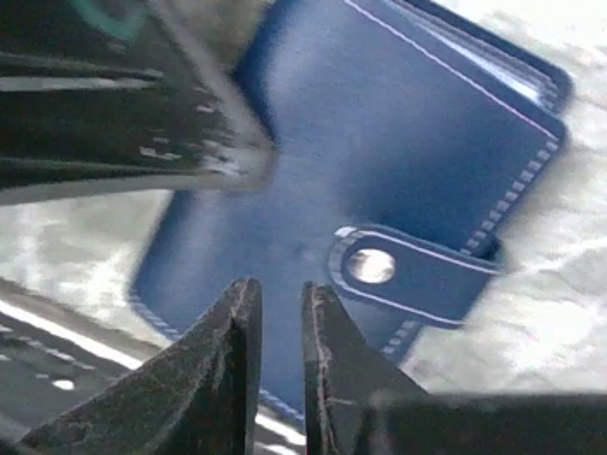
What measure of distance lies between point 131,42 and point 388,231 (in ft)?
0.246

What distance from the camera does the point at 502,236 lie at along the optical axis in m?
0.192

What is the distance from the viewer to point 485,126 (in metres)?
0.171

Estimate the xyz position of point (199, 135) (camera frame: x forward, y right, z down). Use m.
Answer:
(0.167, -0.023, -0.021)

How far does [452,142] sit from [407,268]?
33mm

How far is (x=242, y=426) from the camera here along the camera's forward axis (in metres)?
0.108

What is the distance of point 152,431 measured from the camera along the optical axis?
76mm

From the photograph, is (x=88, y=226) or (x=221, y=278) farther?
(x=88, y=226)

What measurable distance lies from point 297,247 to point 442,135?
0.155ft

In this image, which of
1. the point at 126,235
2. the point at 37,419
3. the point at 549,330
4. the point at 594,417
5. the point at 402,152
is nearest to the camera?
the point at 594,417

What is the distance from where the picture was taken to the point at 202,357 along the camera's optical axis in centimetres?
10.2

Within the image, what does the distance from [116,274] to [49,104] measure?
0.090 meters

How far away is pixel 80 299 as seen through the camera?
0.235 metres

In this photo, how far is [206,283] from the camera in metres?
0.202

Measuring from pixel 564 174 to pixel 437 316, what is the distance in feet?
0.156

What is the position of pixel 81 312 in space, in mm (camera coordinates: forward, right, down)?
(237, -70, 27)

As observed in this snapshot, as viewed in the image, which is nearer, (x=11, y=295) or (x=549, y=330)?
(x=549, y=330)

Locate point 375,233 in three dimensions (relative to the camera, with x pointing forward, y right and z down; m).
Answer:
(0.183, 0.017, 0.001)

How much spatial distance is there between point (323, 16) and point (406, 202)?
4.8 centimetres

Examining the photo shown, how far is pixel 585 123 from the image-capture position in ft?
0.586

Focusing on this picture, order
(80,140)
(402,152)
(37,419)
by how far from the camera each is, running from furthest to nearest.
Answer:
1. (37,419)
2. (402,152)
3. (80,140)

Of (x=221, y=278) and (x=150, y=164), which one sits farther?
(x=221, y=278)

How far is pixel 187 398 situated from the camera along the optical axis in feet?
0.285
